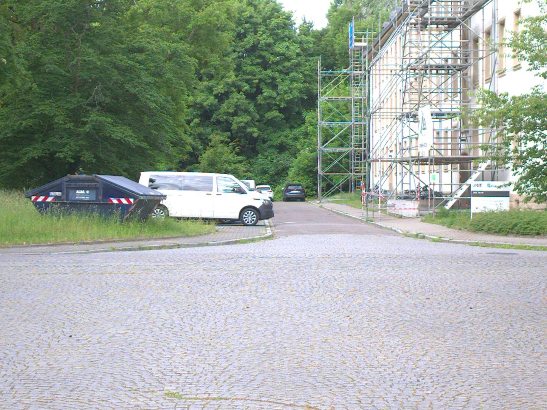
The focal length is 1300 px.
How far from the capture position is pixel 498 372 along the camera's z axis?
10.5 meters

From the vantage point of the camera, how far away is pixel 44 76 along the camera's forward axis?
209 ft

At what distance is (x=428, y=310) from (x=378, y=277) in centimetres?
486

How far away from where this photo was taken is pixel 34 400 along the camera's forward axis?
29.5 ft

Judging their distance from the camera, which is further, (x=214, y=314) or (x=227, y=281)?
(x=227, y=281)

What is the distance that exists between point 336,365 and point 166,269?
11459 millimetres

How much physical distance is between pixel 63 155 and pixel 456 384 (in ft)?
192

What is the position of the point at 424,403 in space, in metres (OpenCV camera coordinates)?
(1.04, 1.35, 8.89)

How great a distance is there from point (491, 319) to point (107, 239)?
19.3 m

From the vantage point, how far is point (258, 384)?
31.5 ft

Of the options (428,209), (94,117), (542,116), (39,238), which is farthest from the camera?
(94,117)

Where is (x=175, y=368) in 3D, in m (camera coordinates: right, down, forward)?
(-0.80, 1.32, 10.56)

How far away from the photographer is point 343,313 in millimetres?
14885

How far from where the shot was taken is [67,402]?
8935 mm

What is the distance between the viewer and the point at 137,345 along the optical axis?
1202 cm

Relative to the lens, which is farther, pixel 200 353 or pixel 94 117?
pixel 94 117

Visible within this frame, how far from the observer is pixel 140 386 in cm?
961

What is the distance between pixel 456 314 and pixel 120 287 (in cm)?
561

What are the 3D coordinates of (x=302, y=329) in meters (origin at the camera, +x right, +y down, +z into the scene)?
(0.30, 1.28, 13.37)

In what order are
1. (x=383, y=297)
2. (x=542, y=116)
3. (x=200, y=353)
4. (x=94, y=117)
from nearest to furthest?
1. (x=200, y=353)
2. (x=383, y=297)
3. (x=542, y=116)
4. (x=94, y=117)

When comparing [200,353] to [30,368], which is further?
[200,353]

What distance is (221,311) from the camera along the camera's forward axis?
1500 cm

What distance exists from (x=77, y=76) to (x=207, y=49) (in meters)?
12.9
